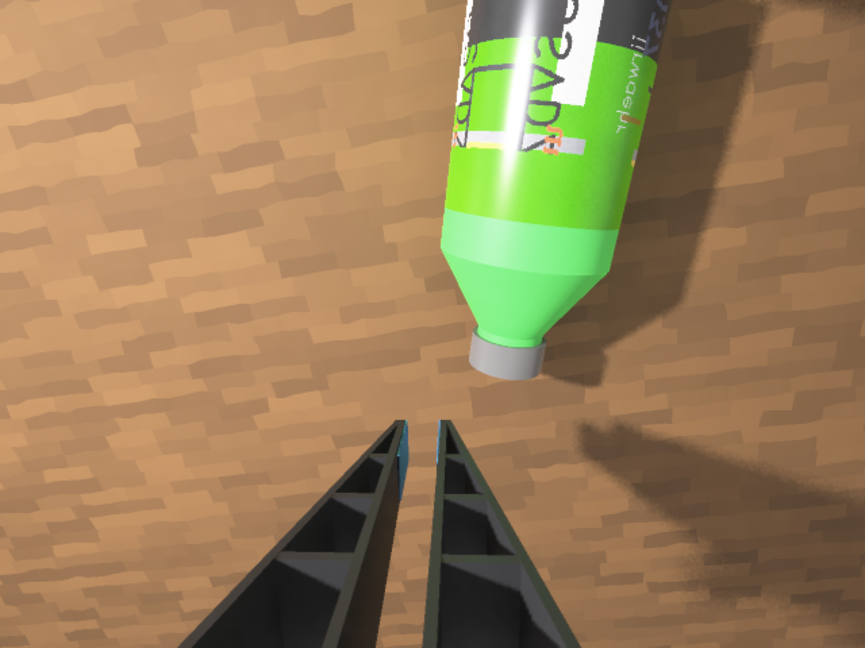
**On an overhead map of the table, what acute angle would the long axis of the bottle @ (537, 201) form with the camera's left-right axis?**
84 deg

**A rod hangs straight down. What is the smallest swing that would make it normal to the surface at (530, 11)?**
27 deg

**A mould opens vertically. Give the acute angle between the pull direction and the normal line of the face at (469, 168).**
52 deg

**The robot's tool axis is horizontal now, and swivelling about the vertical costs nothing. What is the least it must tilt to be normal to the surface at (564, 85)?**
88 deg

